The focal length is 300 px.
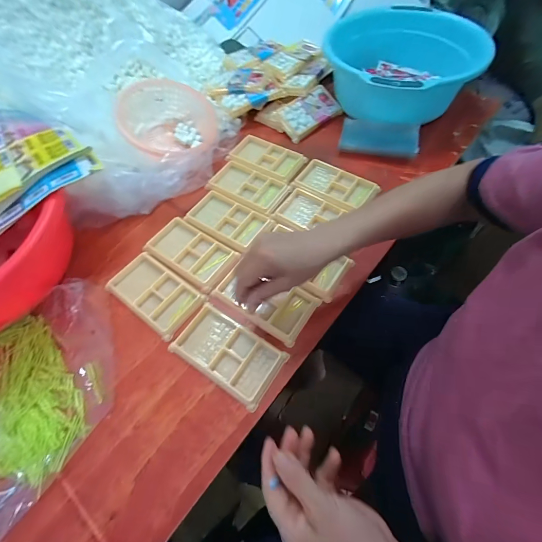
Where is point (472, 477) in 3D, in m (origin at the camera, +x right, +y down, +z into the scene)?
(0.161, 0.165, 0.242)

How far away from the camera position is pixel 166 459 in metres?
0.339

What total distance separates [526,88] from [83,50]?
1.287m

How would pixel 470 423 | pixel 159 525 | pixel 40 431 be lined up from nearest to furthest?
1. pixel 470 423
2. pixel 159 525
3. pixel 40 431

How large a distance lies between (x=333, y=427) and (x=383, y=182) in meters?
0.581

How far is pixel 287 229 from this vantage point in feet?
1.603

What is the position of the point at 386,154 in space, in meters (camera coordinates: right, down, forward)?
(0.214, -0.215, 0.560)

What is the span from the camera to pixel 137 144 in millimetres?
495

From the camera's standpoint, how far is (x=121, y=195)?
19.07 inches

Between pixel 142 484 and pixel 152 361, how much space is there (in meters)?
0.131

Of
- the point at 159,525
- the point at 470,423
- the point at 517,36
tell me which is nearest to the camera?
the point at 470,423

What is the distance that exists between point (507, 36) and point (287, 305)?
110.6 cm

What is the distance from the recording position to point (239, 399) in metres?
0.362

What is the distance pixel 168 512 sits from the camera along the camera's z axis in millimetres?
313

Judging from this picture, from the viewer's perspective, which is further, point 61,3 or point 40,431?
point 61,3

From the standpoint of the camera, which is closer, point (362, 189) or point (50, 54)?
point (362, 189)

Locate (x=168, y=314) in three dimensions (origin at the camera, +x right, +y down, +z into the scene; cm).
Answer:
(-14.1, 6.1, 41.9)

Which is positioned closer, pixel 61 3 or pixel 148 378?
pixel 148 378

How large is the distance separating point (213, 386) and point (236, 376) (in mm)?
33

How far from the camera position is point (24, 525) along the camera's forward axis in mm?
313

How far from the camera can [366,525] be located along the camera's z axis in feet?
0.831

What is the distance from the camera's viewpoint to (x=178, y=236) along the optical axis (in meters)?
0.503

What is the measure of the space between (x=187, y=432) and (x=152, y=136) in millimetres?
516
